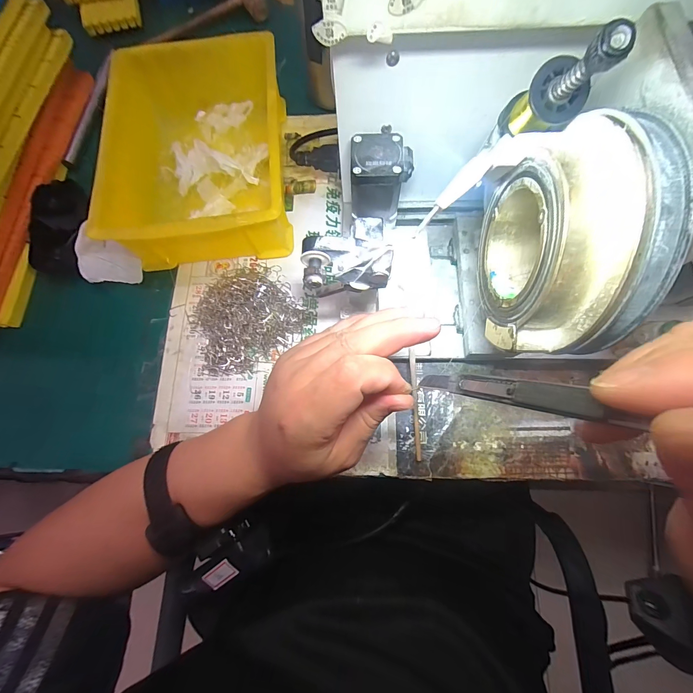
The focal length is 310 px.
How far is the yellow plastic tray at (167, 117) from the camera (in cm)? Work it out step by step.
Opposite edges: (188, 40), (188, 263)
Physical size ≈ 24.8 cm
Size in pixels = 263 - 40 = 223 px
Distance = focal length * physical size / size in pixels = 310 * 24.8 / 223 = 34.5 cm
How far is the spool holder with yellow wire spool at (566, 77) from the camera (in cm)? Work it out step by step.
Opposite edges: (618, 19), (512, 137)
Physical size ≈ 7.6 cm
Size in pixels = sqrt((618 - 512)^2 + (137 - 19)^2) = 159 px
Distance = focal length * physical size / size in pixels = 310 * 7.6 / 159 = 14.8 cm
